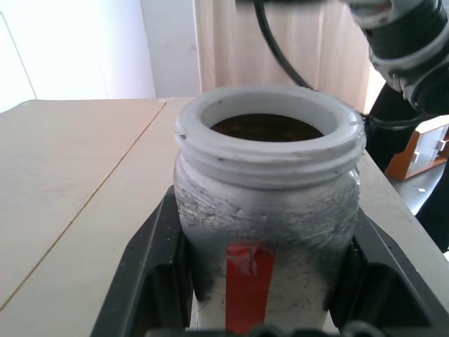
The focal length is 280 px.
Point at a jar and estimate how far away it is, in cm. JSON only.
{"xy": [269, 201], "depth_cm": 5.4}
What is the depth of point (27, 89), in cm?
78.6
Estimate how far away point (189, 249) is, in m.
0.067
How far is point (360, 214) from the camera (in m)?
0.073
